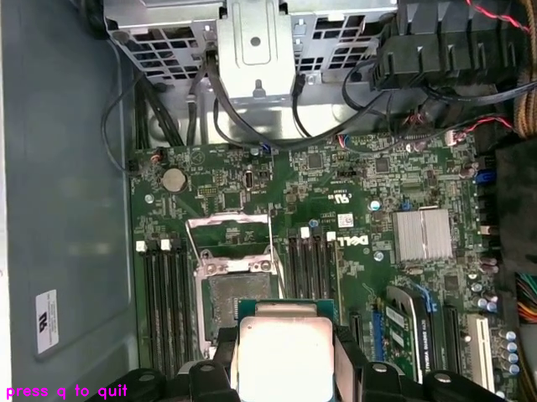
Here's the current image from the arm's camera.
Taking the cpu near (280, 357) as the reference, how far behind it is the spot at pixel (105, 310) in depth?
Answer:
approximately 0.092 metres
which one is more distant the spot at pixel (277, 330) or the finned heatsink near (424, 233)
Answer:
the finned heatsink near (424, 233)
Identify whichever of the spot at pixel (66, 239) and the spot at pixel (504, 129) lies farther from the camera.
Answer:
the spot at pixel (504, 129)
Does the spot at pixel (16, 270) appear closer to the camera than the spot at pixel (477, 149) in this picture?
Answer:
yes
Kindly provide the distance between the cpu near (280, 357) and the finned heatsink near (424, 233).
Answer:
approximately 0.188 metres
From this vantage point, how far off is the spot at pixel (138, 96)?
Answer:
approximately 0.307 metres
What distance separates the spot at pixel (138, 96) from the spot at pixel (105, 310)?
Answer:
approximately 0.189 metres
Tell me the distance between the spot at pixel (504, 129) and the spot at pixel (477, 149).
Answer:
approximately 0.032 metres
